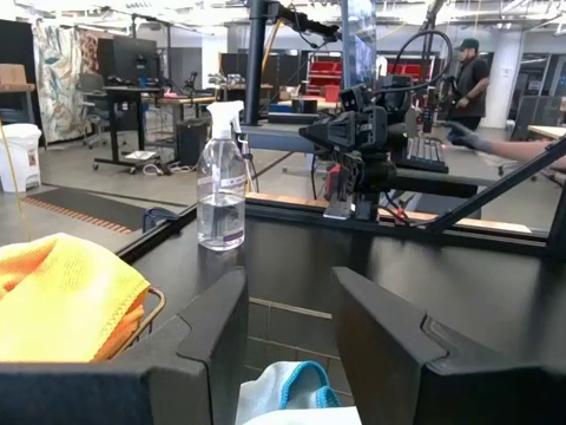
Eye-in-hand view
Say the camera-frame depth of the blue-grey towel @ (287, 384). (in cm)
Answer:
24.8 centimetres
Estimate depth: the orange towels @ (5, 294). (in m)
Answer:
0.219 metres
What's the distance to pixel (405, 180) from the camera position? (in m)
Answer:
1.069 metres
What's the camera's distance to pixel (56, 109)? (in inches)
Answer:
195.1 inches
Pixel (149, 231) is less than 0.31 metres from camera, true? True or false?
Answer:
false
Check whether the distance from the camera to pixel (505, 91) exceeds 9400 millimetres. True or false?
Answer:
false
